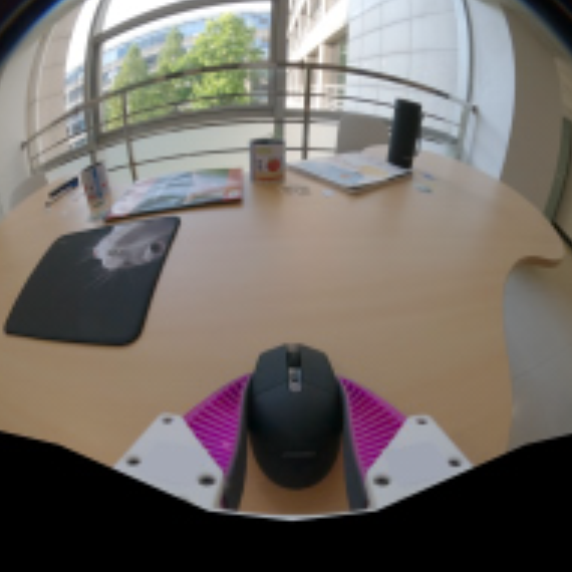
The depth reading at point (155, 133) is 149.3 centimetres.
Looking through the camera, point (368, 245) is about 34.8 centimetres away.
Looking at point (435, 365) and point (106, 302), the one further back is point (106, 302).
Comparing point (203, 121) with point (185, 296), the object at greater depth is point (203, 121).
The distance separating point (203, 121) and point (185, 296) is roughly 176.2 centimetres.
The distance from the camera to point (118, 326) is 23.3 centimetres.
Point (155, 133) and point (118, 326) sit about 186.9 centimetres from each other.
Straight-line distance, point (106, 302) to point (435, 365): 35.6 centimetres.
